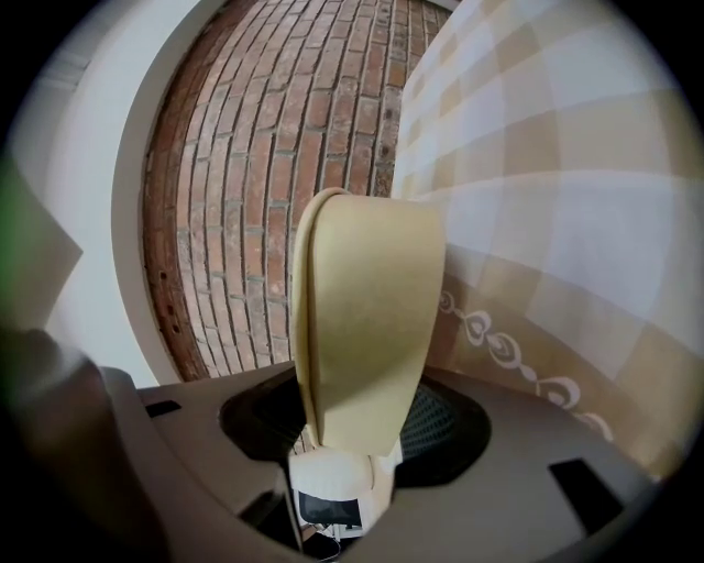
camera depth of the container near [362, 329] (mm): 60
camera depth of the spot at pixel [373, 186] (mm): 362
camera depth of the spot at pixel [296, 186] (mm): 344
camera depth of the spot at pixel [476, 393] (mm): 47
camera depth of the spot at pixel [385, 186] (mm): 365
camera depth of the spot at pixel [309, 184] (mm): 346
